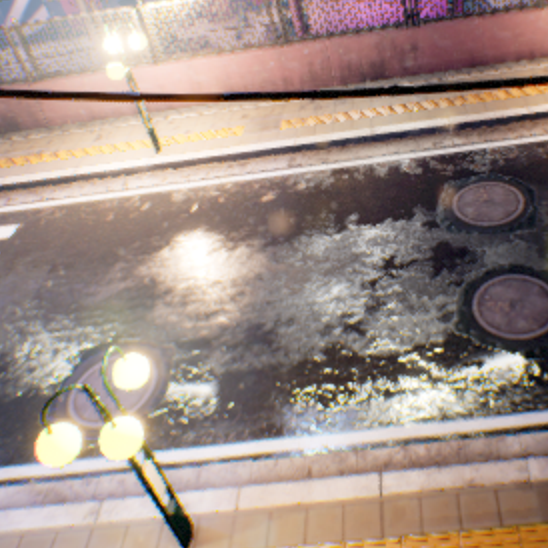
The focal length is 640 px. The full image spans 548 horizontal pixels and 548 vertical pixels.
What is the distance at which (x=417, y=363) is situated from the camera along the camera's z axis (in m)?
7.46

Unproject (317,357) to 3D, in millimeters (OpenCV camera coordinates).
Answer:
(564, 926, 7925)

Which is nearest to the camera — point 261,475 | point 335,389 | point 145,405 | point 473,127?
point 261,475

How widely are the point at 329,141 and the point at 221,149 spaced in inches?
79.0

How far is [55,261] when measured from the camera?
10.7 m

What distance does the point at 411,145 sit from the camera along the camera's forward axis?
1068 cm

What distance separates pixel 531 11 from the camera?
10.9 meters

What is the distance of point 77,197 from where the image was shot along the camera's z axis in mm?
12015

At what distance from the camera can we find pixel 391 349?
770 centimetres

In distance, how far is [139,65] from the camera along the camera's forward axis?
41.4ft

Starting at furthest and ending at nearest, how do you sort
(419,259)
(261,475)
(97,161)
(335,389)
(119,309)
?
(97,161) → (119,309) → (419,259) → (335,389) → (261,475)

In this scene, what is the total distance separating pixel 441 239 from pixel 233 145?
15.2ft

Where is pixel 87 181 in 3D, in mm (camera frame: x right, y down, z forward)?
(-3332, -1807, 12273)

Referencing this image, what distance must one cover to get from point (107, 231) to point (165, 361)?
3317 millimetres

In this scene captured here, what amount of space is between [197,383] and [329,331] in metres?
1.66

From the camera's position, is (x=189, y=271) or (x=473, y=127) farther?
(x=473, y=127)

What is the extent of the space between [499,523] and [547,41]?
9.10 m

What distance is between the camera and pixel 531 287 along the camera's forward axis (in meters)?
7.77

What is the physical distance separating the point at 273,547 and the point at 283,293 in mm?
3388

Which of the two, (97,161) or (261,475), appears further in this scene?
(97,161)

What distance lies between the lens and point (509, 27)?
36.3ft

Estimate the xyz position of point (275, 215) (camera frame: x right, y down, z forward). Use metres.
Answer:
(0.06, -0.99, 10.19)

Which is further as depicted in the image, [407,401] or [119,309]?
[119,309]
